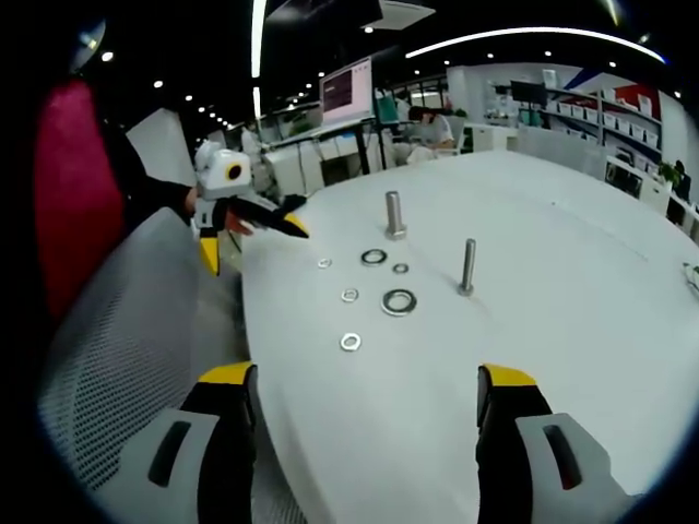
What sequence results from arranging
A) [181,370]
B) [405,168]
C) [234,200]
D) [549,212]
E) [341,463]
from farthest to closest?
[405,168] > [549,212] > [234,200] > [181,370] > [341,463]

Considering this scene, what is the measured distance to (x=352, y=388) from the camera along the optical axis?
16.5 cm

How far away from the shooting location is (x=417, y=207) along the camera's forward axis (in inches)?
16.30

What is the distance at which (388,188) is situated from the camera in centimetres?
53.7

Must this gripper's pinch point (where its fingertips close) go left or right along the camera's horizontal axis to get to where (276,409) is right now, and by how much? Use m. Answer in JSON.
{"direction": "left", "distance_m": 0.070}

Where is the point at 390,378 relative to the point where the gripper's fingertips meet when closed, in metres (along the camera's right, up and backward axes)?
(0.021, -0.026, -0.041)

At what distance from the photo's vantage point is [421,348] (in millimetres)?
184

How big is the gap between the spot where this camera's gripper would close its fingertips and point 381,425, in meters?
0.05

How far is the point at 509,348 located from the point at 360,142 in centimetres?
97.2

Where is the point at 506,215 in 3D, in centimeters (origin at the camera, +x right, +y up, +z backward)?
(26.3, 9.2, -34.5)

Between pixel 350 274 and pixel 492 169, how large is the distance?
0.61m

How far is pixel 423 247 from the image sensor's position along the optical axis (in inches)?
12.04

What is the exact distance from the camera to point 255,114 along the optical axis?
12.467 ft

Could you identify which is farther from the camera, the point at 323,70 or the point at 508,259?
the point at 323,70

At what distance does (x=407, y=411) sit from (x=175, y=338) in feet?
0.69

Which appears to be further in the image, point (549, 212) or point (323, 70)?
point (323, 70)

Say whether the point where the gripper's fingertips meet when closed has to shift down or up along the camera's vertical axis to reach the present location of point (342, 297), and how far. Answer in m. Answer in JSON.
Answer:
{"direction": "up", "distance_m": 0.028}

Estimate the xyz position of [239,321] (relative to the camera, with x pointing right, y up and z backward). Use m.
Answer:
(-0.150, -0.069, -0.262)

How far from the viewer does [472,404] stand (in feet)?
0.43

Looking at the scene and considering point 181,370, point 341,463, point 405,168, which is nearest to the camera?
point 341,463

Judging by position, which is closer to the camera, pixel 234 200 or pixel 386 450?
pixel 386 450

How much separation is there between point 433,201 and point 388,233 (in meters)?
0.17

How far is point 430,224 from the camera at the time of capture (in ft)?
1.17

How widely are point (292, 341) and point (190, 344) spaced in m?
0.11

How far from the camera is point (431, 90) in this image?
347.3 cm

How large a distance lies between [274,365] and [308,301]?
0.09 meters

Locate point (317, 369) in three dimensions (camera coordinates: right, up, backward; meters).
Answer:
(-0.035, -0.088, -0.184)
